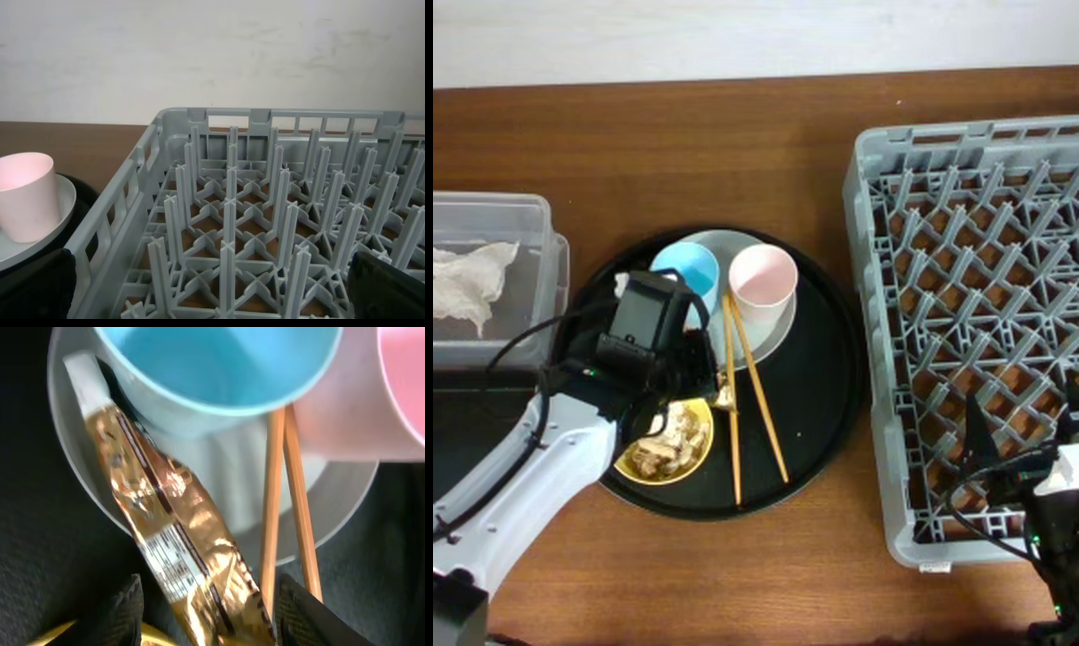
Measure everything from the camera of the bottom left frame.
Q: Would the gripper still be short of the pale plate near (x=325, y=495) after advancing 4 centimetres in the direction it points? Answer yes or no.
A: Yes.
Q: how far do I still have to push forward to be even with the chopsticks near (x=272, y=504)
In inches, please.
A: The gripper's remaining advance to be level with the chopsticks near (x=272, y=504) is 2.2 inches.
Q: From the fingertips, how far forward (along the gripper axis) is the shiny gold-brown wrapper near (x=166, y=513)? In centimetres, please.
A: Only counting the approach direction, the shiny gold-brown wrapper near (x=166, y=513) is forward of the fingertip plane by 2.9 centimetres.
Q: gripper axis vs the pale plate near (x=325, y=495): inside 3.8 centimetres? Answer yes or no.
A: No.
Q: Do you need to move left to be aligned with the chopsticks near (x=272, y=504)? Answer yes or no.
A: No.
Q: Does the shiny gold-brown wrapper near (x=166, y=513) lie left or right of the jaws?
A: Relative to the gripper, the shiny gold-brown wrapper near (x=166, y=513) is on the left.
